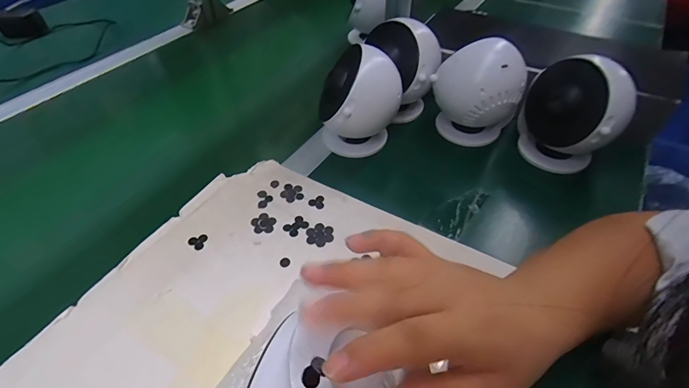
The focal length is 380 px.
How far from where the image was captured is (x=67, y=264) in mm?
1005

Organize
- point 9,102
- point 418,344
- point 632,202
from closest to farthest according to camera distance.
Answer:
point 418,344
point 632,202
point 9,102

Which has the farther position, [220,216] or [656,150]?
[656,150]

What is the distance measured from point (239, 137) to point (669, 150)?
0.981m

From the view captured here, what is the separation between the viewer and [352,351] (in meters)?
0.158

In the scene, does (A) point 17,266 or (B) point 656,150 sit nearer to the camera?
(B) point 656,150

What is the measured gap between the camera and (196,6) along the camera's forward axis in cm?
77.7

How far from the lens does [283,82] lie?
1.720 metres

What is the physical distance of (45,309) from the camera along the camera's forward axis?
95.1 cm

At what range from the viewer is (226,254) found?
390mm

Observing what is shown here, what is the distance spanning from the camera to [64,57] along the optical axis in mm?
691

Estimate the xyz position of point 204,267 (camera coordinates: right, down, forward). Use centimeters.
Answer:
(-13.8, 7.3, 37.8)

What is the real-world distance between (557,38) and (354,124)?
37.4cm

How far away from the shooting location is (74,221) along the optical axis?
102.9cm

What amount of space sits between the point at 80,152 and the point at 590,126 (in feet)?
3.750

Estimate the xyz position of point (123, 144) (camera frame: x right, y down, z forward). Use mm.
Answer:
(-604, -136, 1049)

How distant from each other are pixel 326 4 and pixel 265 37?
28.0cm

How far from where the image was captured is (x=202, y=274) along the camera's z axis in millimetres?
372

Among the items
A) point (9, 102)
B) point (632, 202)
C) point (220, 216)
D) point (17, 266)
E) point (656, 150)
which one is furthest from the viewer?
point (17, 266)

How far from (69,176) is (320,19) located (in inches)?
43.19

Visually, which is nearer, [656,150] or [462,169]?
[462,169]

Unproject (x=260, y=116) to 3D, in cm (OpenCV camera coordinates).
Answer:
(-22.5, -20.8, 102.9)

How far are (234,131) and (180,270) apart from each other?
0.730 m
